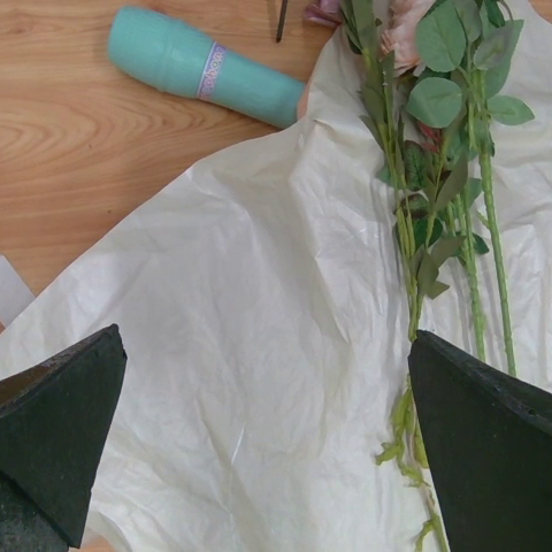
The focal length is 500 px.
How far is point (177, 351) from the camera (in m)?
0.292
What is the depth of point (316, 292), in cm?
32.7
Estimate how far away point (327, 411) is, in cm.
33.4
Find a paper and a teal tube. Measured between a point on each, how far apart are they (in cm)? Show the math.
Paper: at (243, 281), depth: about 29.4 cm
Teal tube: at (159, 48), depth: about 30.4 cm
Offset in the image plane: about 15.2 cm
Depth offset = 30.4 - 29.4 = 1.0 cm
Distance = sqrt(offset in the image plane^2 + depth offset^2) = sqrt(15.2^2 + 1.0^2) = 15.2 cm
